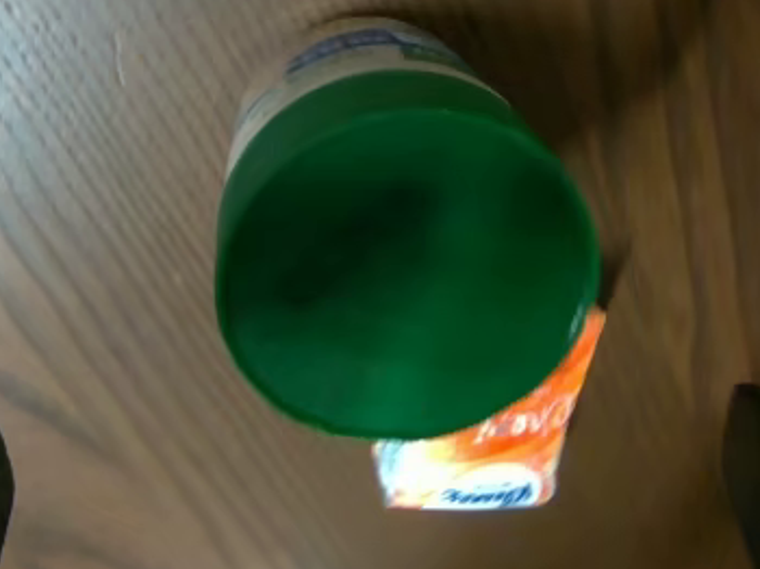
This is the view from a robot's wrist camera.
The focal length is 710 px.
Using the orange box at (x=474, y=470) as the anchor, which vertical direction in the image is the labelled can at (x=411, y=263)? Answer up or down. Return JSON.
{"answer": "up"}
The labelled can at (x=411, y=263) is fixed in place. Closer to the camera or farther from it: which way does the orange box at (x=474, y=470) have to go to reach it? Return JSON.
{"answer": "closer"}
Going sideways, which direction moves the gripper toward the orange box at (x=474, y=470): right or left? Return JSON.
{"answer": "right"}
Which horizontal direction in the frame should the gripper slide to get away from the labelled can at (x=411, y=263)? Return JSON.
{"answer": "left"}
